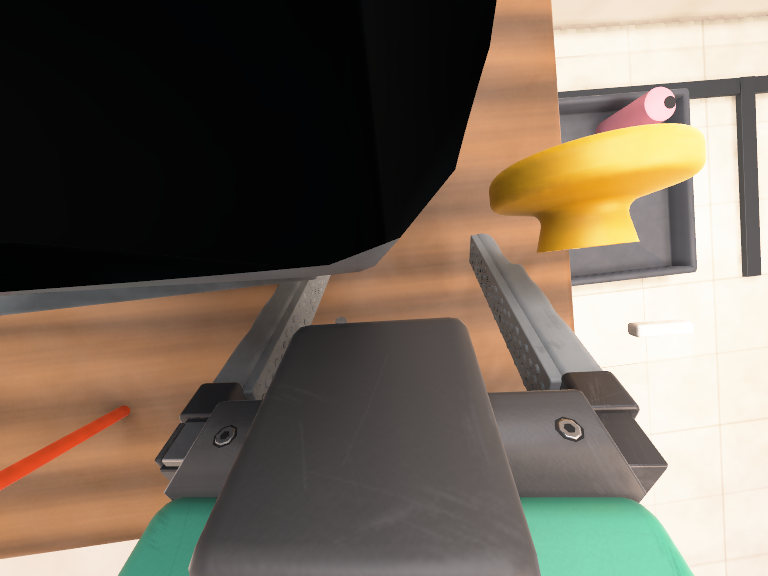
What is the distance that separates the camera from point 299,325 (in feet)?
0.393

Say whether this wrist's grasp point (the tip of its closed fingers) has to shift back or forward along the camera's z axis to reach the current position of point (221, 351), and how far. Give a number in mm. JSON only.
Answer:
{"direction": "forward", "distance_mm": 28}

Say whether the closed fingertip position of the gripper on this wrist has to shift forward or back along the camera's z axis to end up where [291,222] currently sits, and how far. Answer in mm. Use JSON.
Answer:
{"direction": "back", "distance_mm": 65}

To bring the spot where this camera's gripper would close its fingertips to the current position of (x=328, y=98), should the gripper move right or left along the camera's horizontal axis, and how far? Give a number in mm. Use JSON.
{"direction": "left", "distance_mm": 27}

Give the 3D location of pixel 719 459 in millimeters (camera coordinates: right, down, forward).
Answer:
(1396, 714, 1202)

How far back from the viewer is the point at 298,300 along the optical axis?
0.397ft

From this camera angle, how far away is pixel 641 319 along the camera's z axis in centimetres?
115.2

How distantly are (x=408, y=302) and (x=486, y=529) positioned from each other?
17.6 centimetres

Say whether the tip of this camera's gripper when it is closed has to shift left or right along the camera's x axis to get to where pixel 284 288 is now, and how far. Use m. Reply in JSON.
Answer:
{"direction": "left", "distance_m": 0.053}

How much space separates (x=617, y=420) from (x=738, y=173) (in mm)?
1794

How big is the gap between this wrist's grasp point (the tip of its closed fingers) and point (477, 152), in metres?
0.097

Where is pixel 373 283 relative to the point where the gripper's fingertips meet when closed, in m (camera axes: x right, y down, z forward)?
(-0.015, 0.016, 0.032)

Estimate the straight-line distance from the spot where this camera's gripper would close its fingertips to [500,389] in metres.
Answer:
0.126

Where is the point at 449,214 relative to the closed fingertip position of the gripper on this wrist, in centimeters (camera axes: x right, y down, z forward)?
(3.7, -3.1, 3.2)

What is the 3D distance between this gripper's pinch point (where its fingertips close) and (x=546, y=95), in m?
0.157

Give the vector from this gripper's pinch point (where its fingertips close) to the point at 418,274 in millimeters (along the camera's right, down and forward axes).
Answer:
(16, 10, 33)

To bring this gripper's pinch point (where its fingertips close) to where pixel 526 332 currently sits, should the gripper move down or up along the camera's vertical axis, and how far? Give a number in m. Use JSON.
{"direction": "down", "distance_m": 0.033}

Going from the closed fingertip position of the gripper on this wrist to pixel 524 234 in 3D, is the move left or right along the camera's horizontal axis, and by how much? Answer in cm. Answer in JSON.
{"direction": "right", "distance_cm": 9.1}

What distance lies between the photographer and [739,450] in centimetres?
120.5

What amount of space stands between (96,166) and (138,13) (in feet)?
0.173
